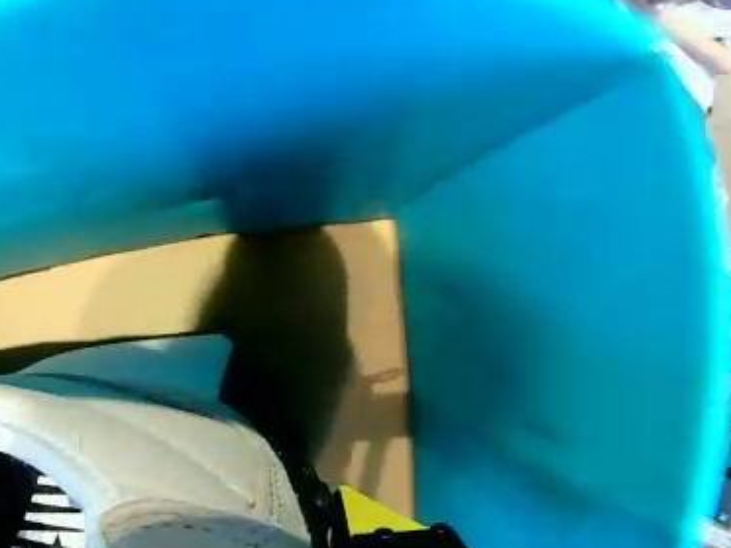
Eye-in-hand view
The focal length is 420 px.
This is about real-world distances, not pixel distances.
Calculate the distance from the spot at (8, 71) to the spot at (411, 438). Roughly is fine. 18 centimeters
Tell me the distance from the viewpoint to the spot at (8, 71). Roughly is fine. 3 centimeters
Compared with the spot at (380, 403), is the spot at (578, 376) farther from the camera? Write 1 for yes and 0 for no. 0
